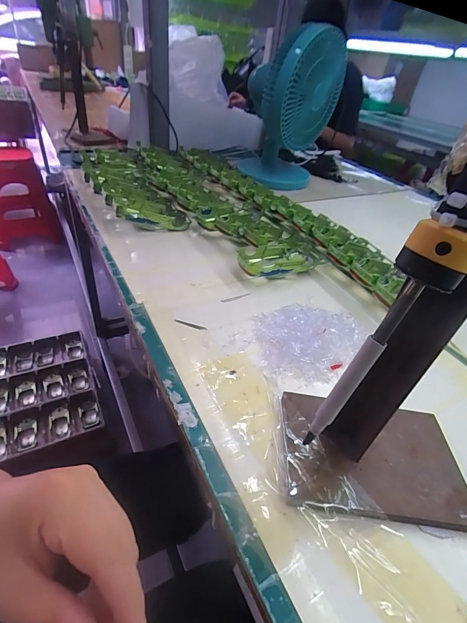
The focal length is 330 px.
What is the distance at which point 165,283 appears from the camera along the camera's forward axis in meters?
0.455

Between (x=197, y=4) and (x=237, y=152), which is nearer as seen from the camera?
(x=237, y=152)

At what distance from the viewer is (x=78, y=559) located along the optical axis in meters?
0.138

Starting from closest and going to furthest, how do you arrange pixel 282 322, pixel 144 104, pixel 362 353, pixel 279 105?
1. pixel 362 353
2. pixel 282 322
3. pixel 279 105
4. pixel 144 104

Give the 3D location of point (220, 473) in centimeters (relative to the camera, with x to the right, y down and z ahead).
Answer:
(-1.1, 13.1, 26.5)

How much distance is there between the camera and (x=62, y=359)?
1.185 meters

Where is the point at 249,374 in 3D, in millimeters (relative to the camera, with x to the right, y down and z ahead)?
(17, 67, 348)

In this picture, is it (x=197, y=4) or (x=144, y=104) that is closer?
(x=144, y=104)

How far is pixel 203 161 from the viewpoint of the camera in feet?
2.626

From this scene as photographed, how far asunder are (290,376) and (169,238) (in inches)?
13.29

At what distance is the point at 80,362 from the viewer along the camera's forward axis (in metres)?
1.143

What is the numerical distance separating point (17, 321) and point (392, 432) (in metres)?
1.747

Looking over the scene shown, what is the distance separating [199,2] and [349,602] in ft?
6.045

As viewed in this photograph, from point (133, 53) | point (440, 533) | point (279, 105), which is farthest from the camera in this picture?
point (133, 53)

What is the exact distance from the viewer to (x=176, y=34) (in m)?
1.566

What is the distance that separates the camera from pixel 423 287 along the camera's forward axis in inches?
5.81

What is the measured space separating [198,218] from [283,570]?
496 millimetres

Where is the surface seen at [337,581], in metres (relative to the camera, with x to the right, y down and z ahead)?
(0.069, 0.180, 0.218)

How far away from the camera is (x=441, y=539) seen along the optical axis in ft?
0.800

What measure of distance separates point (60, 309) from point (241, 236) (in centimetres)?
143.4

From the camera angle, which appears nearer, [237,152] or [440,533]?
[440,533]

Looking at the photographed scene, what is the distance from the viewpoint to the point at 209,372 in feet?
1.133

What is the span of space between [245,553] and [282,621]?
41mm
